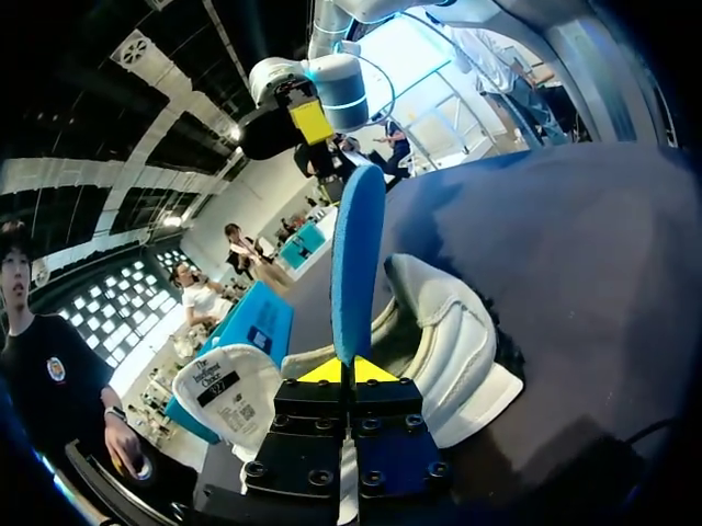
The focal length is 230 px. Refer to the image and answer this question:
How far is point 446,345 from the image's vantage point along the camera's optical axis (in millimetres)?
102

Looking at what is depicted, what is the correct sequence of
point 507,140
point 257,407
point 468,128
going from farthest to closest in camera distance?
point 468,128
point 507,140
point 257,407

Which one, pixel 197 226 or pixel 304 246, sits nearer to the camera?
pixel 304 246

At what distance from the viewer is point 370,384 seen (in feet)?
0.275

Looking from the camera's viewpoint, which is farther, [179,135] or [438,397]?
[179,135]

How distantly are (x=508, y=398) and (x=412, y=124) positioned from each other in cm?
365.1

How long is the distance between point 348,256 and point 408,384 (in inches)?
2.49

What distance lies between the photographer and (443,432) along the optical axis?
0.373ft

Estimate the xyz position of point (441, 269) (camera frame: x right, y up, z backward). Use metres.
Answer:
(0.124, -0.001, -0.295)

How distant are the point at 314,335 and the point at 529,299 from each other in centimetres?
37.3

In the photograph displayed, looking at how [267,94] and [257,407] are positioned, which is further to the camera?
[267,94]

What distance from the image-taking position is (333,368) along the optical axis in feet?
0.333

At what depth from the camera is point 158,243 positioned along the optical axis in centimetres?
651.3

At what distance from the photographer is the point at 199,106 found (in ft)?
12.635

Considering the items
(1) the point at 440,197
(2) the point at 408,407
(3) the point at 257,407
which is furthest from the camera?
(1) the point at 440,197

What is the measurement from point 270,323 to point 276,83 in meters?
0.482

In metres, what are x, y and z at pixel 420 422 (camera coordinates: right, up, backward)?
(0.024, -0.052, -0.063)

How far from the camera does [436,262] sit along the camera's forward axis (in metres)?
0.315

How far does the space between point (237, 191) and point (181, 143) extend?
2.581 metres

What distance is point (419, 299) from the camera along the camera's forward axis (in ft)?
0.358

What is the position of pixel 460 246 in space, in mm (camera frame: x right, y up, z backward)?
(154, 31, -297)

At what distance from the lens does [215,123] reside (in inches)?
192.57

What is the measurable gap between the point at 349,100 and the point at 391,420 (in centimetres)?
46.9
